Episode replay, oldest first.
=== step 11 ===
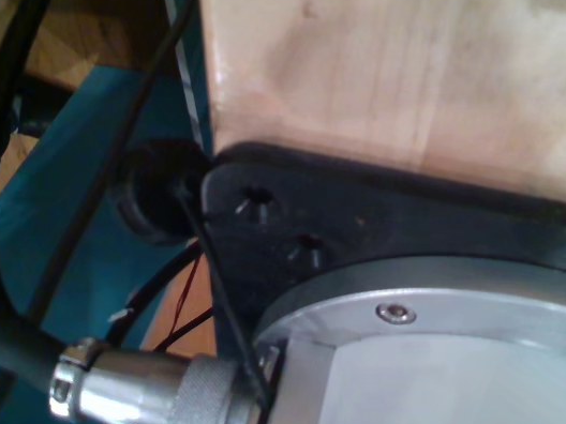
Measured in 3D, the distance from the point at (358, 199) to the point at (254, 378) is 4.9 centimetres.
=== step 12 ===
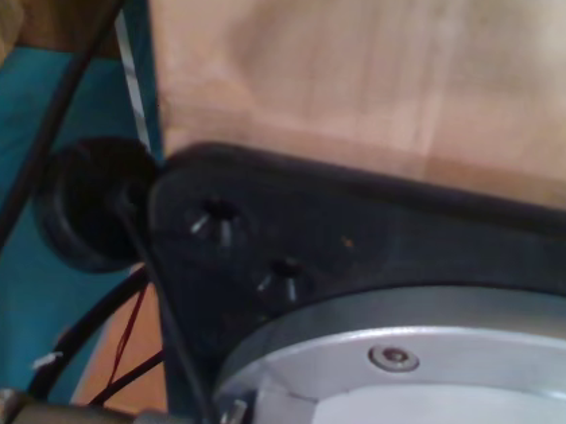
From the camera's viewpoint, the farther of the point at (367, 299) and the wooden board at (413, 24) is the point at (367, 299).
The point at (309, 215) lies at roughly 13.1 centimetres from the camera.
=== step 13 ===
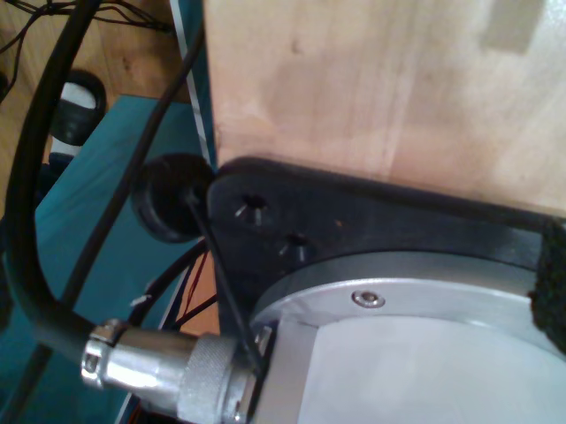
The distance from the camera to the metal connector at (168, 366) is 15.1 centimetres.
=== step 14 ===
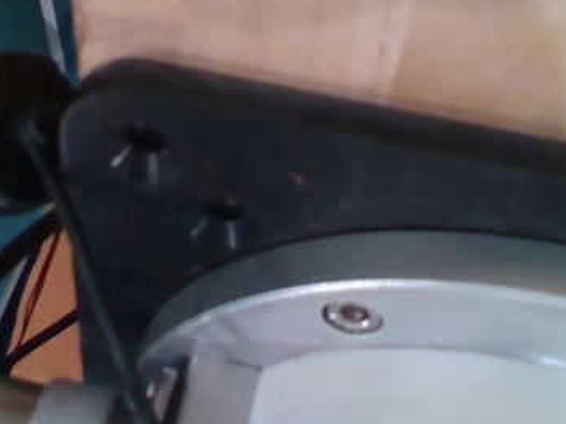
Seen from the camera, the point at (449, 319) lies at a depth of 13.8 centimetres.
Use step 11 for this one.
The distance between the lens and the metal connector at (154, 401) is 15.1 centimetres.
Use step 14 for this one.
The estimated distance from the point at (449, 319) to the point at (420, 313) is 0.4 centimetres.
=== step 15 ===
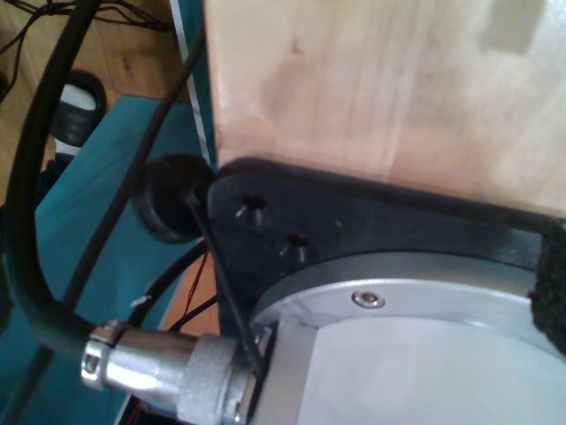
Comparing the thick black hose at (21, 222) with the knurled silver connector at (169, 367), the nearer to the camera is the knurled silver connector.
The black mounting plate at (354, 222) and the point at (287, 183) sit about 1.9 centimetres from each other.
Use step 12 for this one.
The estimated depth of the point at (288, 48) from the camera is 11.6 centimetres.
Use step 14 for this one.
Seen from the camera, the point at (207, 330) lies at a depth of 15.1 centimetres.
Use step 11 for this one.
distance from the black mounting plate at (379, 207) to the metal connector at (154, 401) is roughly 6.9 centimetres
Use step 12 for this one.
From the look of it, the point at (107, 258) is 14.6 centimetres from the camera.
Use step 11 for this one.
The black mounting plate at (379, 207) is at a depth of 12.9 centimetres.
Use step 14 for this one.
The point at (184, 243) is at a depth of 15.0 centimetres.
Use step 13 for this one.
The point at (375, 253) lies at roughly 13.3 centimetres from the camera.
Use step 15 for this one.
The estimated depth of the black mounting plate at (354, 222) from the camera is 13.1 centimetres.
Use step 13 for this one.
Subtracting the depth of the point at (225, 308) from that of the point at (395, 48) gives -7.1 centimetres.
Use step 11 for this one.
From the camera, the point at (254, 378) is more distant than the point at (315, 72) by 3.2 centimetres.
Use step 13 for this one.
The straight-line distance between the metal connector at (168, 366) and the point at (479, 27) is 11.4 centimetres.
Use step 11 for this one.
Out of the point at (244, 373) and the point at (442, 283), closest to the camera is the point at (442, 283).
